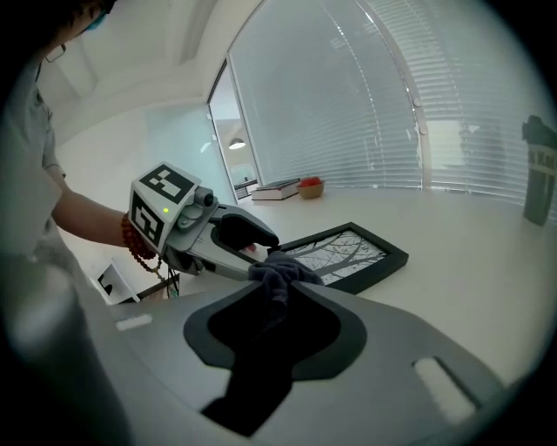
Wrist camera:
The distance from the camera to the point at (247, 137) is 1.017 m.
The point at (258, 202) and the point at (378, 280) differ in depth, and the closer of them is the point at (378, 280).
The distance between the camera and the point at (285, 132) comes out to 0.727 m.
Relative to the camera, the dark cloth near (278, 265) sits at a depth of 0.115 m.
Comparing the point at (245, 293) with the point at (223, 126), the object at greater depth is the point at (223, 126).
